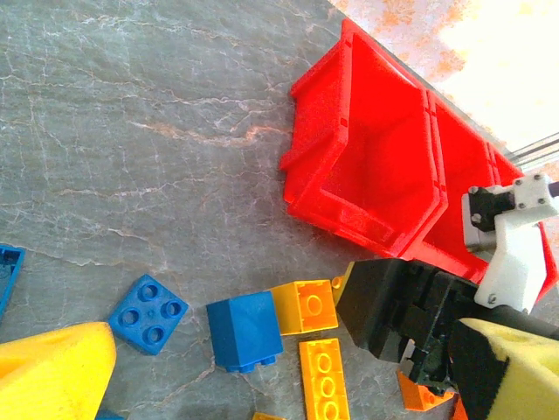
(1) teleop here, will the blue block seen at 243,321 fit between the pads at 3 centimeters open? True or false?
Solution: false
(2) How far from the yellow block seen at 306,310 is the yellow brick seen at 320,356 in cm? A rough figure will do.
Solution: approximately 5 centimeters
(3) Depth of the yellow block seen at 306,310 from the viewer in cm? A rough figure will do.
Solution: approximately 22 centimeters
